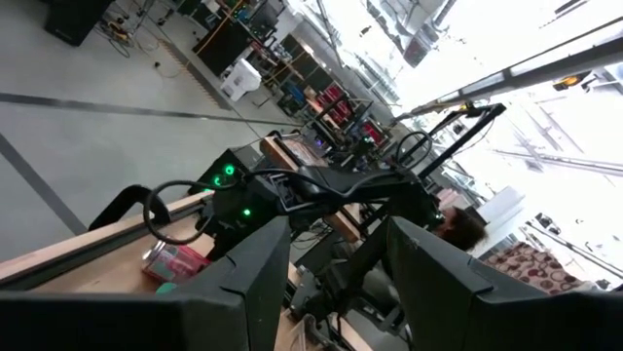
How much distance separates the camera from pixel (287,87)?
Roughly 17.8 ft
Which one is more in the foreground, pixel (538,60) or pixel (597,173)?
Pixel (538,60)
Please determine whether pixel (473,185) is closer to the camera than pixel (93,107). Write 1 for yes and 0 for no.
0
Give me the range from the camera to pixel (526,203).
Roughly 14.8 ft
